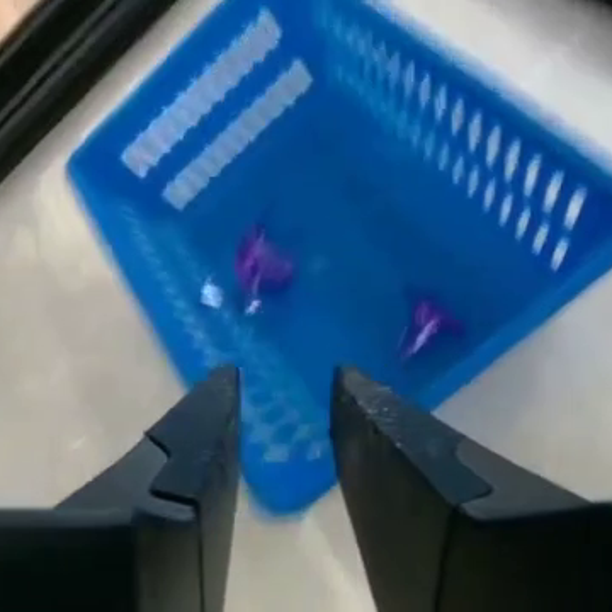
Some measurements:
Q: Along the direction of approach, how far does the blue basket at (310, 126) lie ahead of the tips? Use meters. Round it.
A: 0.14 meters
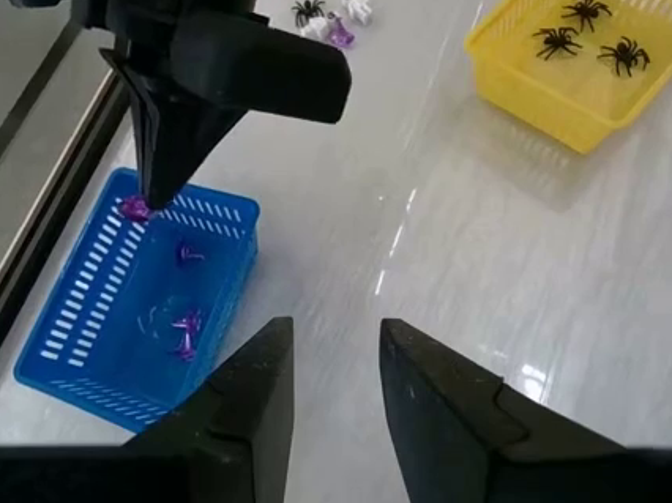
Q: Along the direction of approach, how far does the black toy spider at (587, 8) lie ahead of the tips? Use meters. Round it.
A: 0.33 meters
